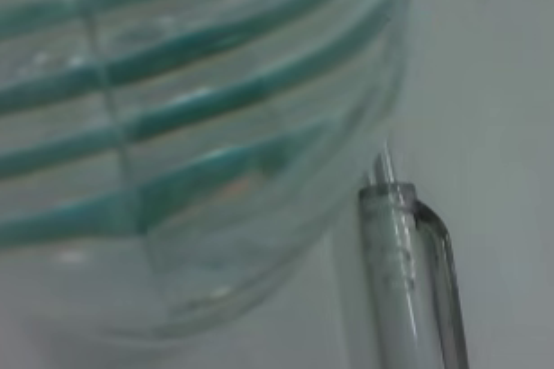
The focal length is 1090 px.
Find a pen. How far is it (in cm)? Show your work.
Location: (409, 252)
Edge pixels: (382, 356), (465, 343)
Apparent size = √((465 − 382)² + (356 − 343)²) = 84 px
Actual size ≈ 1.6 cm
Depth = focal length × actual size ÷ apparent size = 1090 × 1.6 ÷ 84 = 20.8 cm
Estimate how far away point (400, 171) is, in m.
0.211
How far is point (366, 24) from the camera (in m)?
0.213
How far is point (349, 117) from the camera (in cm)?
20.9
